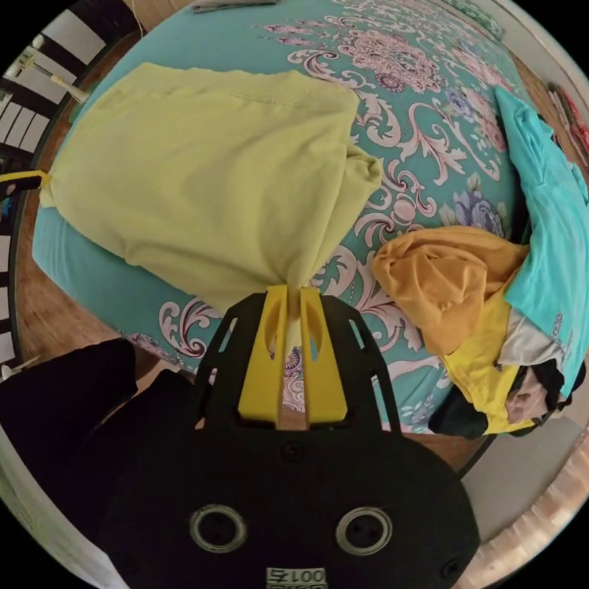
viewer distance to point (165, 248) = 0.188 m
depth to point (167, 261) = 0.192 m
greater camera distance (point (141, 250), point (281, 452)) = point (141, 250)
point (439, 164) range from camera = 0.206 m
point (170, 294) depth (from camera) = 0.216 m
